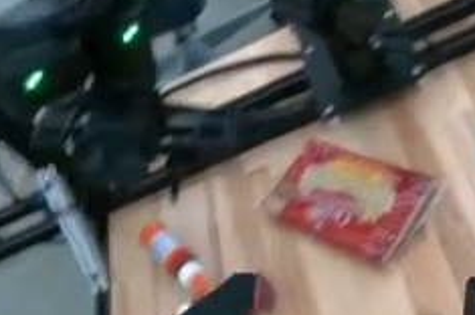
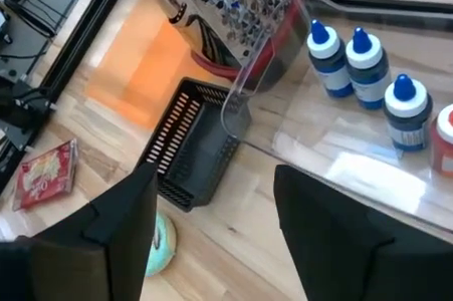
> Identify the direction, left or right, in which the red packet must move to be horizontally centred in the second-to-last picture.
Left
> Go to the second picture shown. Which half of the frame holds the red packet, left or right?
Left
